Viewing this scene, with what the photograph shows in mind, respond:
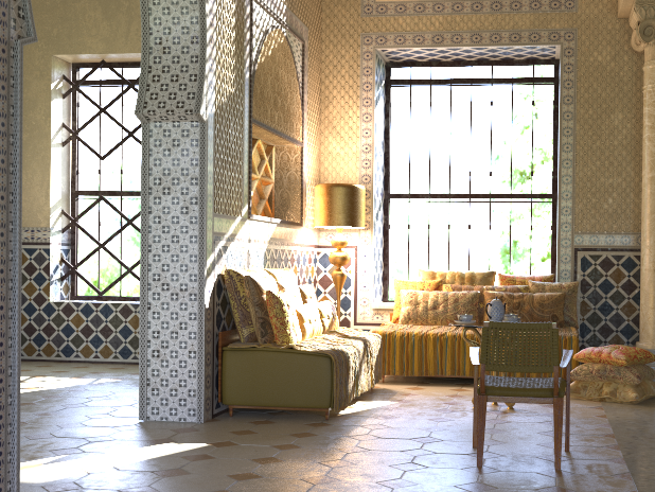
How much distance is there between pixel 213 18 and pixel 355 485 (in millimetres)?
5350

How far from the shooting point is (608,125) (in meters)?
13.7

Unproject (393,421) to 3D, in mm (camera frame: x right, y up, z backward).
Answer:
(701, -1859, -9864)

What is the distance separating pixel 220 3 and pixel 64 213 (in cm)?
691

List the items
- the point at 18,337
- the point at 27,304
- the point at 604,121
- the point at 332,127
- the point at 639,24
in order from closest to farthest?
the point at 18,337 < the point at 639,24 < the point at 604,121 < the point at 332,127 < the point at 27,304

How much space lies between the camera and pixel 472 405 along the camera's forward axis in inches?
433

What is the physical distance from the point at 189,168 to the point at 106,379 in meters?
4.76

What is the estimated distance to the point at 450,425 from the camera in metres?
9.61

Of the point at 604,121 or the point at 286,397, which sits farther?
the point at 604,121

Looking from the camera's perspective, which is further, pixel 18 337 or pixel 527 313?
pixel 527 313

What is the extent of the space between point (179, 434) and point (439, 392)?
4.08 m

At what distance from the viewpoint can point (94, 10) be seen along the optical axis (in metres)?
15.6

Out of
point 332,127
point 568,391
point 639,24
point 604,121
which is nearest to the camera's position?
point 568,391

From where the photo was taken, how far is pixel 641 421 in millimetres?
9869

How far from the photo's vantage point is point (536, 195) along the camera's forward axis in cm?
1484

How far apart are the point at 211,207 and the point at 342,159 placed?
193 inches

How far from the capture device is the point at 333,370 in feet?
32.3

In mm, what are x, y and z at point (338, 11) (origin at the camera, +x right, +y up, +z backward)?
(183, 3622, -14660)

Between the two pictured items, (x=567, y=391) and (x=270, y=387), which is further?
(x=270, y=387)

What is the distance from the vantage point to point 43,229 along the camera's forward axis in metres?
15.7

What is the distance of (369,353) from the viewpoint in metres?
11.4

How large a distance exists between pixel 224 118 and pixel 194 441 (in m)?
3.58

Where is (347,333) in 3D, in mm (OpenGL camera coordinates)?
(256, -1129, -12093)
